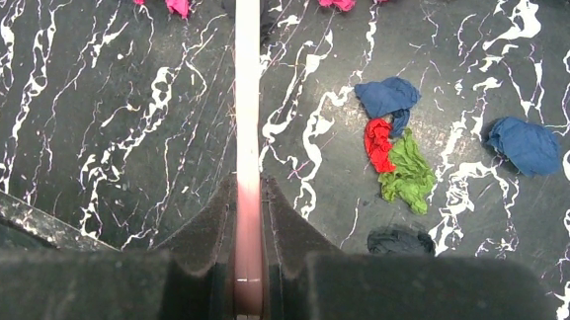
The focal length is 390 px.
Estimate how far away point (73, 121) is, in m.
0.435
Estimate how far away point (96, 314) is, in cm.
3.2
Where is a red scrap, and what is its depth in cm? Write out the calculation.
Pixel: (377, 144)
Edge pixels: (376, 118), (381, 172)
Apparent span = √((381 - 376)² + (172 - 118)²) = 54 px
Physical span ≈ 4.8 cm
Distance from the camera = focal length × physical span / apparent span = 390 × 4.8 / 54 = 34.7 cm
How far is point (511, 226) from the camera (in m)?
0.331
